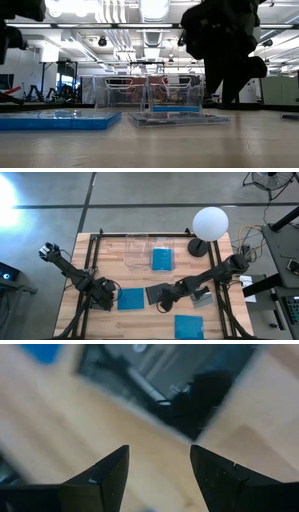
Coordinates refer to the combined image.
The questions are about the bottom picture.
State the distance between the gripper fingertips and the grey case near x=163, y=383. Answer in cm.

6.9 centimeters

